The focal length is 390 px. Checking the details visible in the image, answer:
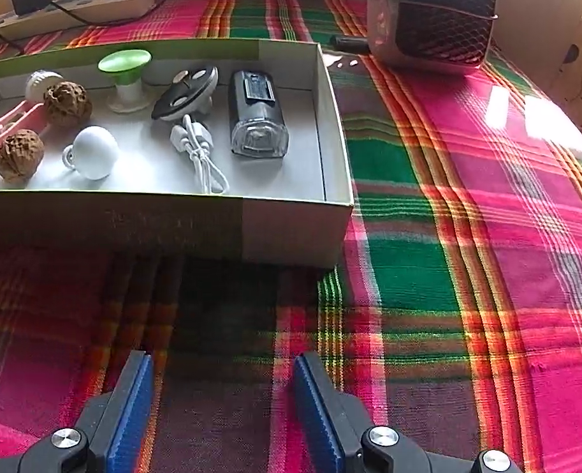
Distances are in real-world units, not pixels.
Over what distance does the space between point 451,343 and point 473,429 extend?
0.035 m

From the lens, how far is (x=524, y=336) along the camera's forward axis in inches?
5.66

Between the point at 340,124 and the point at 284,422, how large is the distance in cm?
11.7

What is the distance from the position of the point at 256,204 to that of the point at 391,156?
0.113 metres

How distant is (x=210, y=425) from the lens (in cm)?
11.0

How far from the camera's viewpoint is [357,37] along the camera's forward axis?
1.057 feet

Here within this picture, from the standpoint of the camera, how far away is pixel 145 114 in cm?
21.6

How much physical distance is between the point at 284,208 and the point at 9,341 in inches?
4.51

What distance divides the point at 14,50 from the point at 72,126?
24.4cm

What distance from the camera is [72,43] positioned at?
12.03 inches

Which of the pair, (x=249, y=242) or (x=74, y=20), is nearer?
(x=249, y=242)

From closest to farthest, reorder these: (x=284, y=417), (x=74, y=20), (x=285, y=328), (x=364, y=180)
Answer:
(x=284, y=417) < (x=285, y=328) < (x=364, y=180) < (x=74, y=20)

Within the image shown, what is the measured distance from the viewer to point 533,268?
0.558 feet

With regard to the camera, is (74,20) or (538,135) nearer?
(538,135)

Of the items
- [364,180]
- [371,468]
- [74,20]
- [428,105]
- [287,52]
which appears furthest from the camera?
[74,20]

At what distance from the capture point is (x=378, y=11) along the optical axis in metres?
0.266

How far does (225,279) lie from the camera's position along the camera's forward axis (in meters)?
0.147

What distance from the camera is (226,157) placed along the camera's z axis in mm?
194

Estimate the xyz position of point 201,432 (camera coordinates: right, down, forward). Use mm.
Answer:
(-26, 61, 109)

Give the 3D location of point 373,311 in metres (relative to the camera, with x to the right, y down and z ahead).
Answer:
(0.032, 0.028, 0.144)

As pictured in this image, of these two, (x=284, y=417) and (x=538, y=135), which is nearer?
(x=284, y=417)

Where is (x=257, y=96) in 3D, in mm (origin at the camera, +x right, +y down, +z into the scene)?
(-15, -72, 194)

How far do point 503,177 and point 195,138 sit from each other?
18.3cm
